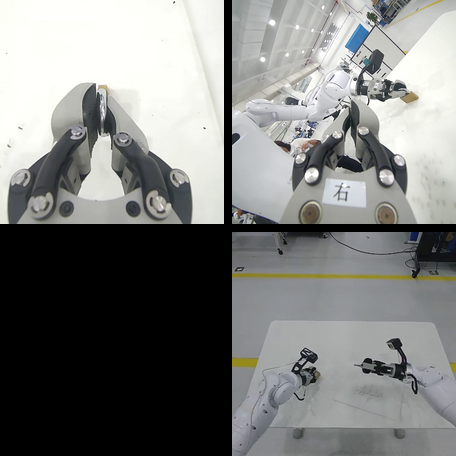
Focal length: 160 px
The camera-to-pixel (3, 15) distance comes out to 15.5 cm.
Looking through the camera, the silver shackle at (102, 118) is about 11.0 cm away.
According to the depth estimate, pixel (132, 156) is 8.2 cm from the camera.
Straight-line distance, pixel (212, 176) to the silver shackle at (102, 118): 15.9 cm.
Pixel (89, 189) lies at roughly 18.1 cm from the camera.
